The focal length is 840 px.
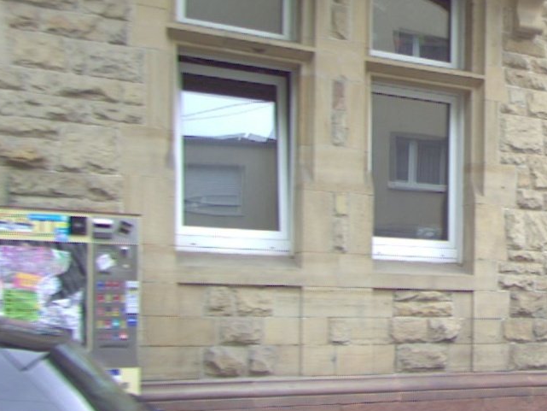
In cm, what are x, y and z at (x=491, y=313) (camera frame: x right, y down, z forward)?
(161, 75, 611)

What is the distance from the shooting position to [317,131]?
5.86 meters

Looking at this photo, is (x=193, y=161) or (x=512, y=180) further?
(x=193, y=161)

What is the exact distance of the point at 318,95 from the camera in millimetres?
5916

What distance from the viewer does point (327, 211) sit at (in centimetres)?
585

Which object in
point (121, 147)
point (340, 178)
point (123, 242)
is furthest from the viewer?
point (340, 178)

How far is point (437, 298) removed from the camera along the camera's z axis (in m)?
6.03

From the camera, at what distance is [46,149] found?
5436mm

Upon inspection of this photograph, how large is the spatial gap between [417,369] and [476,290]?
741mm

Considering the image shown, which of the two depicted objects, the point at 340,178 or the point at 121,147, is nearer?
the point at 121,147

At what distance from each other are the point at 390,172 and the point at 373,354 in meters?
4.15

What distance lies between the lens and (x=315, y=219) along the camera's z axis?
5836mm

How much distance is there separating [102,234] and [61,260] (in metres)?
0.25

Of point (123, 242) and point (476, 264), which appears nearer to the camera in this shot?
point (123, 242)

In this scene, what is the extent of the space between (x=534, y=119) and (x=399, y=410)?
240 centimetres

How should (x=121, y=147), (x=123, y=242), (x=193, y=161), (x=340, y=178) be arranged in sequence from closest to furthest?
1. (x=123, y=242)
2. (x=121, y=147)
3. (x=340, y=178)
4. (x=193, y=161)

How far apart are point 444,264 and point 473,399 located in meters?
1.01

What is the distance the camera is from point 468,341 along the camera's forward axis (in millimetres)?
6026

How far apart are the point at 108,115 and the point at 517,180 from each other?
286cm

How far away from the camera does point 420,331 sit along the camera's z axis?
5.96m

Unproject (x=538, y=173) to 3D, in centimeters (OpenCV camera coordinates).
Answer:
(201, -26, 629)

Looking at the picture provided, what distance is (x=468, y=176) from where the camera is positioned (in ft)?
20.4

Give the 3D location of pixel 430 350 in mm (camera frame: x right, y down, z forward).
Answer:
(1094, 982, 5902)
